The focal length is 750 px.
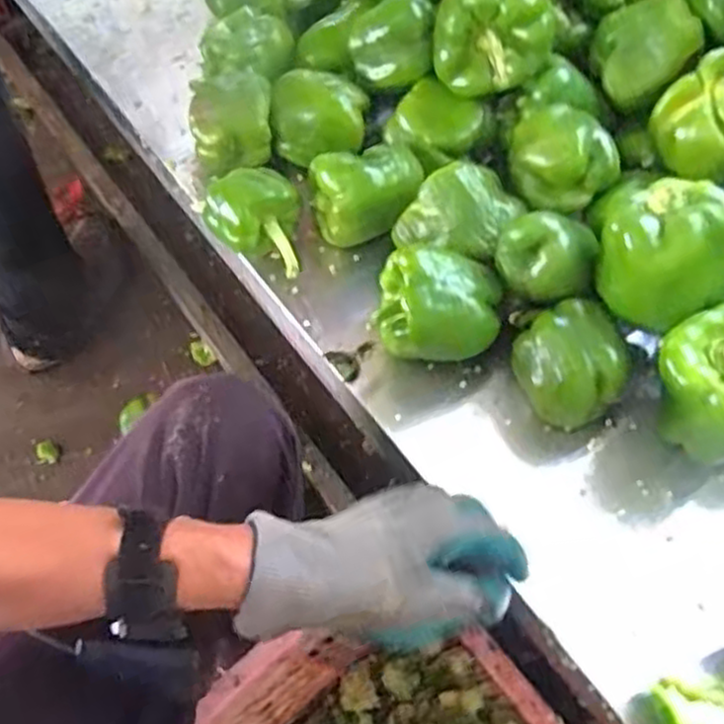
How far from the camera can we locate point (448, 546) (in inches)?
15.46

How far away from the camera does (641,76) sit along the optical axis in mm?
600

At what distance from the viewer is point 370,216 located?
0.599m

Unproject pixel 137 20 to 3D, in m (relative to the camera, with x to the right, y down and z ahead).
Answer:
(-0.227, -0.338, 0.765)

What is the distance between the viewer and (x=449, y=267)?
0.518 metres

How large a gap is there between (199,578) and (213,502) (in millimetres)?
82

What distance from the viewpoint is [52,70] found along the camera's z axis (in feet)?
3.959

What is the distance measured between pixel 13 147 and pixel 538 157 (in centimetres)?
50.1

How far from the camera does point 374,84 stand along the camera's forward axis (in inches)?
24.94

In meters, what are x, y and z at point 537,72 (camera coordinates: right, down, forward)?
(0.132, -0.218, 0.595)

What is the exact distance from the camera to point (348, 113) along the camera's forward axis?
62.3 centimetres

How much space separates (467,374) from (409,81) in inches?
9.67

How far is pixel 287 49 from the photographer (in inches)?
26.59

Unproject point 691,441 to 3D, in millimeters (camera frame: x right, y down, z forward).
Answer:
(215, 54, 499)

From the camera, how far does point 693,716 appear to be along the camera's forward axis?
40.9 centimetres

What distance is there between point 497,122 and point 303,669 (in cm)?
47.5

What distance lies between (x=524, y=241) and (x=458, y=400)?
0.126m
